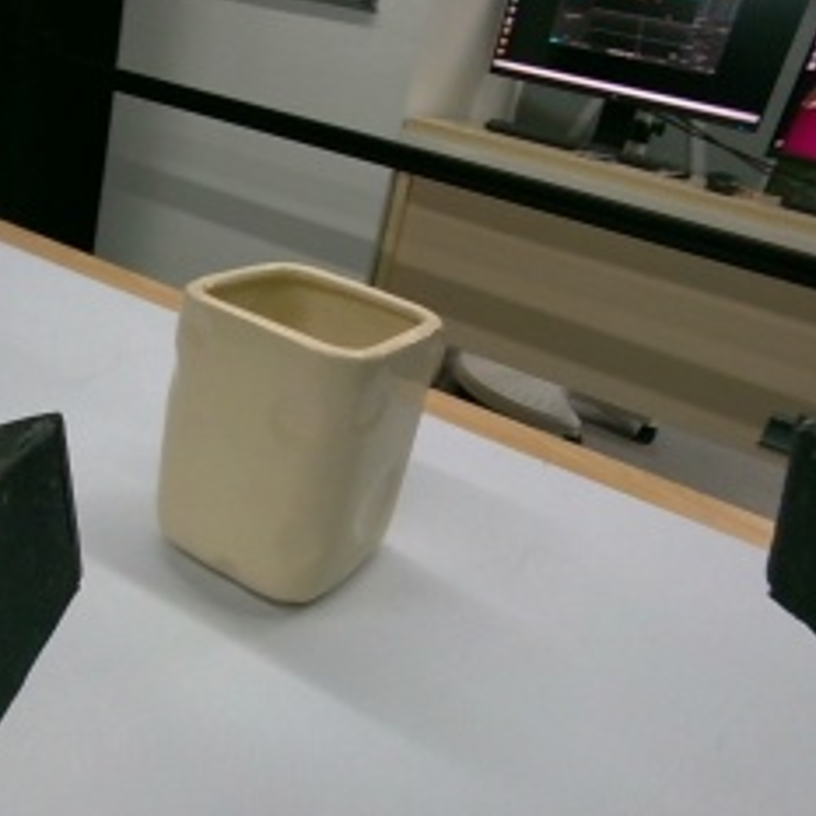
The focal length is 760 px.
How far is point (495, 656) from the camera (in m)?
0.285
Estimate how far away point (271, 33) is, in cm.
151.0
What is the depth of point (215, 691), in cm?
24.1
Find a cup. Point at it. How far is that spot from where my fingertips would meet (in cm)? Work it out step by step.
Where the fingertips would meet: at (415, 439), depth ≈ 11.2 cm
Cup: at (309, 351), depth ≈ 24.1 cm
Forward = object depth − fingertip depth = 24.1 − 11.2 = 12.9 cm
Right of the fingertips ≈ -2.3 cm
Down from the fingertips ≈ -2.0 cm
Distance = √(forward² + right² + down²) = √(12.9² + (-2.3)² + (-2.0)²) = 13.3 cm
